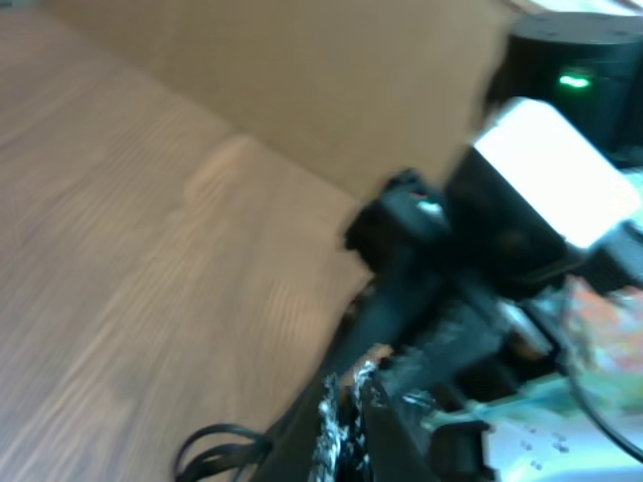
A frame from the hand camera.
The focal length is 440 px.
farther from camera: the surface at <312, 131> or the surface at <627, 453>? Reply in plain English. Looking at the surface at <312, 131> and the surface at <627, 453>, the one further back is the surface at <312, 131>.
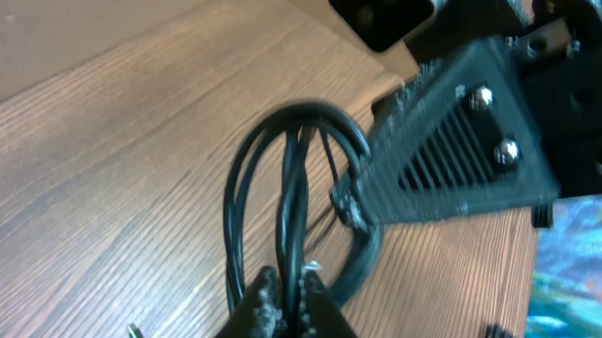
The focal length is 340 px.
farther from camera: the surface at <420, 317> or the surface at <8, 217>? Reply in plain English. Looking at the surface at <420, 317> and the surface at <8, 217>, the one further back is the surface at <420, 317>.
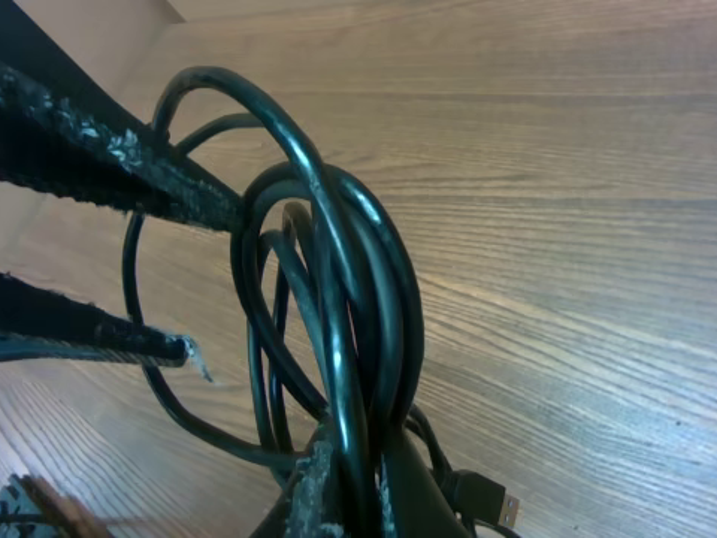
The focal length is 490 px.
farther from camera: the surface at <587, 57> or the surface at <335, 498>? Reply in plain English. Looking at the surface at <587, 57> and the surface at <335, 498>, the one further back is the surface at <587, 57>.
